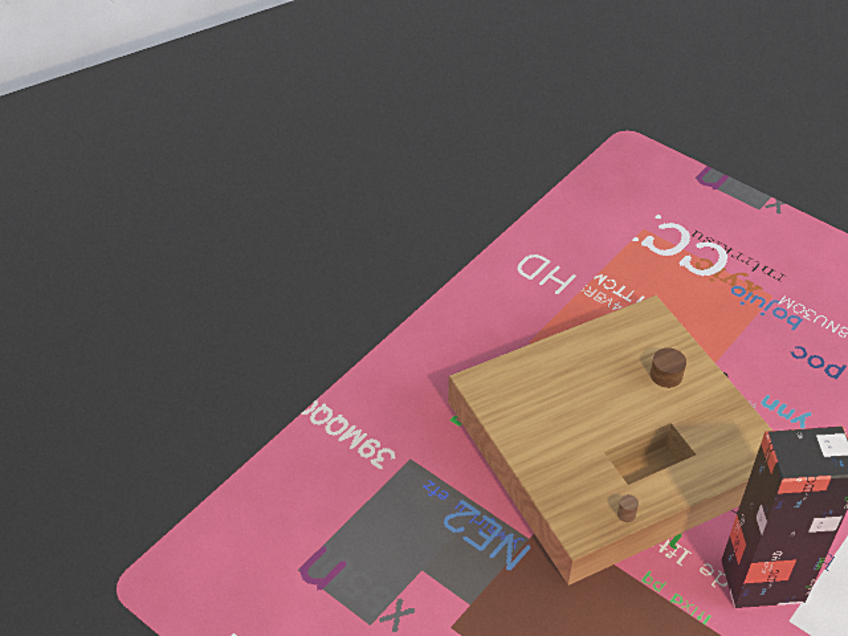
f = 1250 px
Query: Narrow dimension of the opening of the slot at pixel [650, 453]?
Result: 0.021 meters
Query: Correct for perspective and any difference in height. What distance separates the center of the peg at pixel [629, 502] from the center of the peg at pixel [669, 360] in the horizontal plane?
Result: 0.088 meters
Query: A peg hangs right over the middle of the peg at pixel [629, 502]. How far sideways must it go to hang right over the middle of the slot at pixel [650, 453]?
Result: 0.038 meters
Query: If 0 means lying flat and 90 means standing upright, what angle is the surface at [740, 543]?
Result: 90°
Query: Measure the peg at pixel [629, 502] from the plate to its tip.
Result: 0.010 meters
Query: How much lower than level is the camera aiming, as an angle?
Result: 48°
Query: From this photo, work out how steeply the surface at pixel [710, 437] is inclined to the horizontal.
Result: 0°
